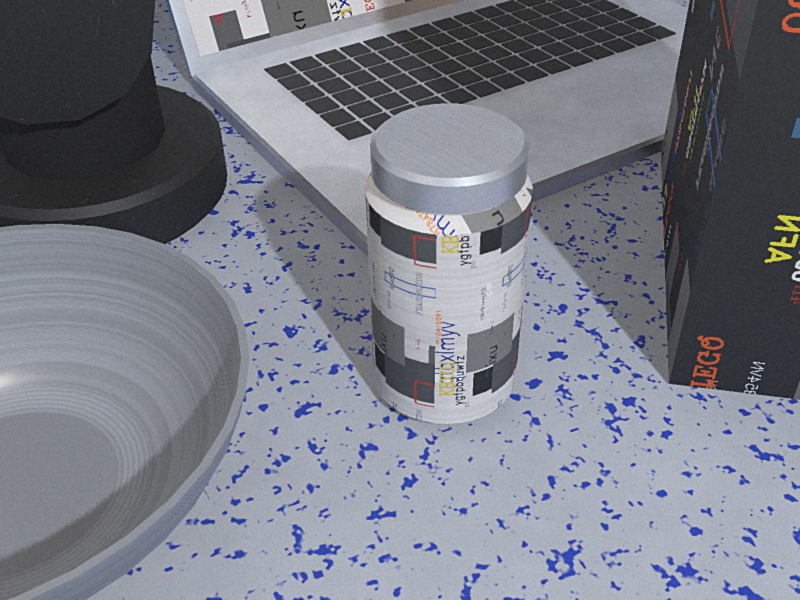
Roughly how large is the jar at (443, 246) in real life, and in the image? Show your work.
Actual size ≈ 12.6 cm
Endpoints: (428, 421), (456, 104)
Size in pixels = √((456 - 428)² + (421 - 104)²) = 318 px
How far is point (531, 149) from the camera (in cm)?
53.9
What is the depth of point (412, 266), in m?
0.34
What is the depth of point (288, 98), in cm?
59.1
